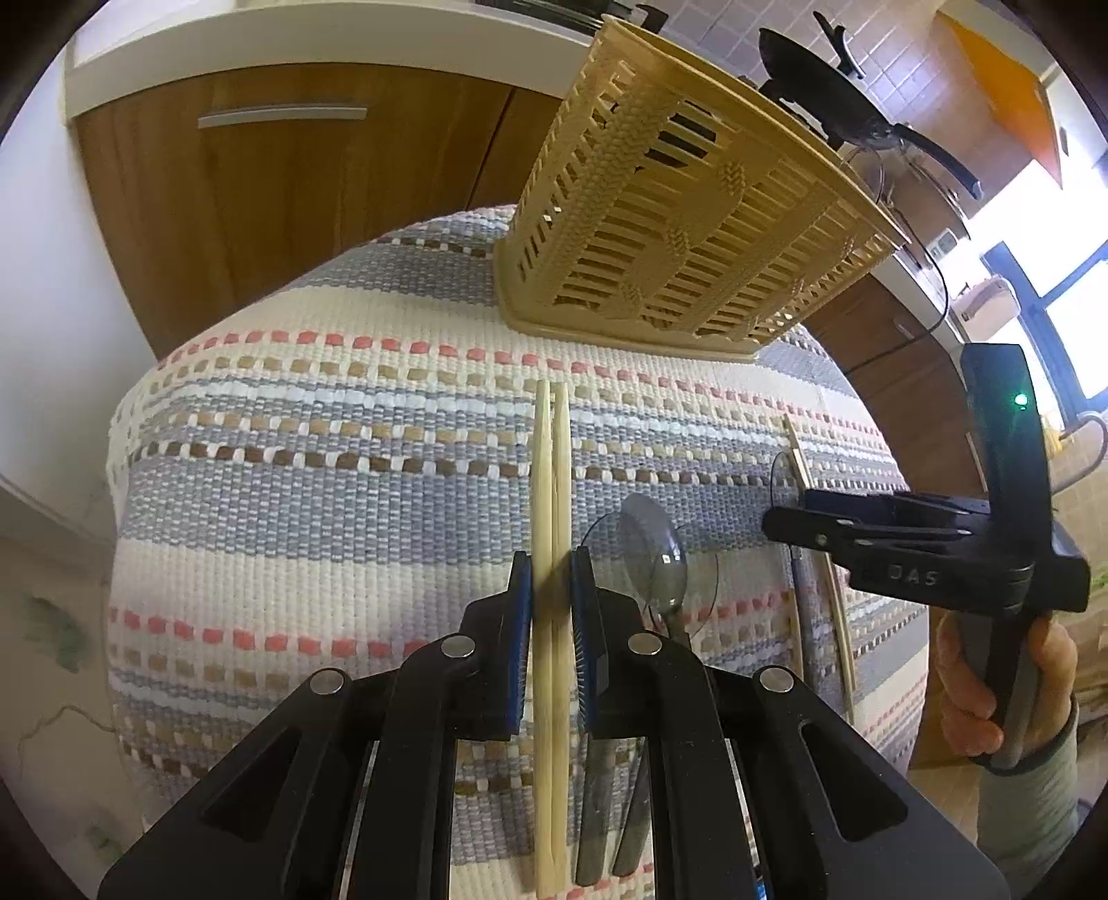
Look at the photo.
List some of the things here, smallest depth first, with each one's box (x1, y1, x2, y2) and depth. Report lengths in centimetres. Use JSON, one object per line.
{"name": "yellow plastic basket", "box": [495, 18, 906, 360], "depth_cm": 13.5}
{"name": "spoon with black handle", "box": [612, 494, 690, 877], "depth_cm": 17.9}

